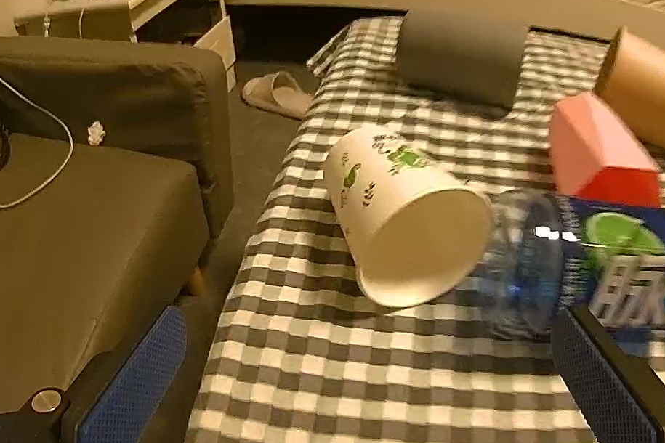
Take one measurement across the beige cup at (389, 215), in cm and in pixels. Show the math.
True span ≈ 6.0 cm
Opposite edges: (343, 231), (469, 188)
Span in pixels = √((469 - 343)² + (231 - 188)²) = 133 px
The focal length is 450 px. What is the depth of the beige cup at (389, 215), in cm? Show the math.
Depth = focal length · true span / span in pixels = 450 · 6.0 / 133 = 20.3 cm
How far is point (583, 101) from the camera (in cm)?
27.6
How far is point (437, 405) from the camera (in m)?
0.181
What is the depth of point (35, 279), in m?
0.447
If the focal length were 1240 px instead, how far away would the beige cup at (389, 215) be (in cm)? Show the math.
Depth = focal length · true span / span in pixels = 1240 · 6.0 / 133 = 55.9 cm
